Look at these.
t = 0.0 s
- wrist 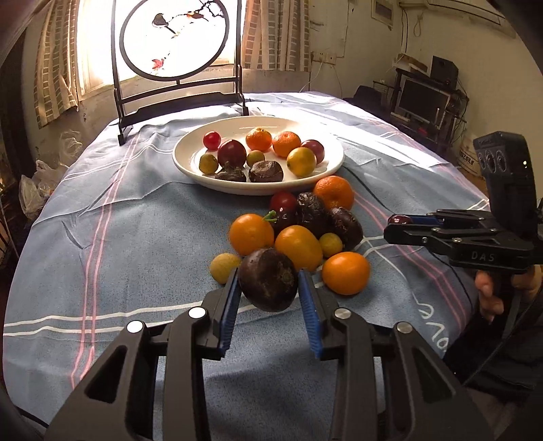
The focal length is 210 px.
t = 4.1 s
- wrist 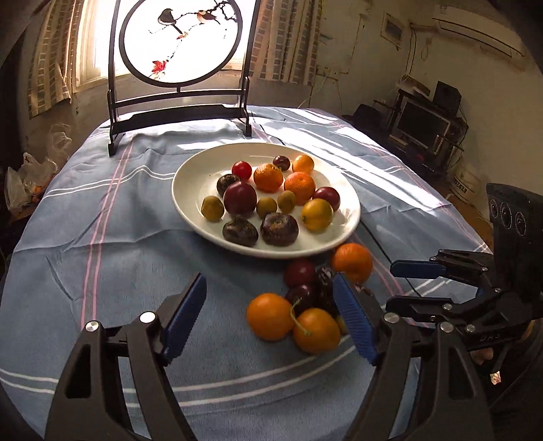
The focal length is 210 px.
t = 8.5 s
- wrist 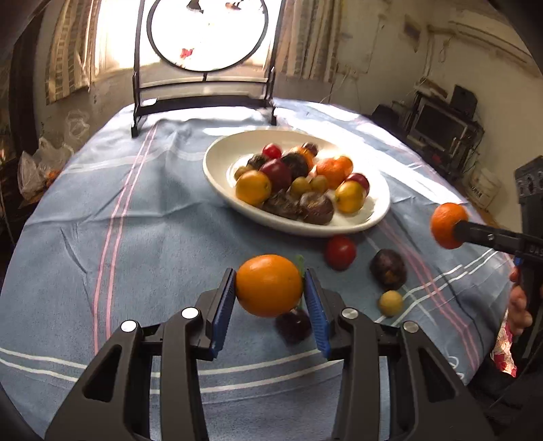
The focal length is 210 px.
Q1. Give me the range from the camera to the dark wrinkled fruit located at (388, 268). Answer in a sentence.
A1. The range from the camera to the dark wrinkled fruit located at (388, 268) is 6.6 inches.

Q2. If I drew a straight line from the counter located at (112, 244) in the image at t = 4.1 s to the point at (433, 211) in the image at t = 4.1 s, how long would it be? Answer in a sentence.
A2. The estimated distance from the point at (433, 211) in the image at t = 4.1 s to the counter located at (112, 244) in the image at t = 4.1 s is 22.8 inches.

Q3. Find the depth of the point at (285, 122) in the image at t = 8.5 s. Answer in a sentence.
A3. The point at (285, 122) in the image at t = 8.5 s lies at roughly 20.3 inches from the camera.

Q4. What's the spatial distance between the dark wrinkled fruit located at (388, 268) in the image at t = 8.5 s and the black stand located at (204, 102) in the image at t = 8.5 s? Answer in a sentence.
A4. The estimated distance from the black stand located at (204, 102) in the image at t = 8.5 s to the dark wrinkled fruit located at (388, 268) in the image at t = 8.5 s is 20.5 inches.

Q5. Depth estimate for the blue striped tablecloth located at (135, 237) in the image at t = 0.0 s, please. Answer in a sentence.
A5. Measured from the camera, the blue striped tablecloth located at (135, 237) in the image at t = 0.0 s is 7.6 inches away.

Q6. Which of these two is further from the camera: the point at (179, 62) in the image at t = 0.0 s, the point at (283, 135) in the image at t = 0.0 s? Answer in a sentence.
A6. Between the point at (179, 62) in the image at t = 0.0 s and the point at (283, 135) in the image at t = 0.0 s, the more distant from the lens is the point at (179, 62) in the image at t = 0.0 s.

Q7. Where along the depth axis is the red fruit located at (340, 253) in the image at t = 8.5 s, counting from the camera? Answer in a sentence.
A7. The distance between the lens and the red fruit located at (340, 253) in the image at t = 8.5 s is 7.0 inches.

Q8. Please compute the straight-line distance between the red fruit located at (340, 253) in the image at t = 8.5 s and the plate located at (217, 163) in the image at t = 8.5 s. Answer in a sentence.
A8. The direct distance between the red fruit located at (340, 253) in the image at t = 8.5 s and the plate located at (217, 163) in the image at t = 8.5 s works out to 7.6 inches.

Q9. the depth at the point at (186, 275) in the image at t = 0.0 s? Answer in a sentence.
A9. In camera coordinates, the point at (186, 275) in the image at t = 0.0 s has a depth of 6.6 inches.

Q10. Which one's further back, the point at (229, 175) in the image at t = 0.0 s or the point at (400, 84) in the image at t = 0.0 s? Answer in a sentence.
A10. Between the point at (229, 175) in the image at t = 0.0 s and the point at (400, 84) in the image at t = 0.0 s, the greater distance from the camera belongs to the point at (400, 84) in the image at t = 0.0 s.

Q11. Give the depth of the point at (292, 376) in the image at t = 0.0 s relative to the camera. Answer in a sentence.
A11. From the lens, the point at (292, 376) in the image at t = 0.0 s is about 3.8 inches away.

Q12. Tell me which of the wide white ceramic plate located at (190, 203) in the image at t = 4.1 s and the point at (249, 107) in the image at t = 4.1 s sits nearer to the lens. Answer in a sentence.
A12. Looking at the wide white ceramic plate located at (190, 203) in the image at t = 4.1 s and the point at (249, 107) in the image at t = 4.1 s, what sits nearer the lens is the wide white ceramic plate located at (190, 203) in the image at t = 4.1 s.

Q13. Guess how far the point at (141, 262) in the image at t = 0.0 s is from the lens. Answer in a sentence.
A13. The point at (141, 262) in the image at t = 0.0 s appears at a camera distance of 6.8 inches.

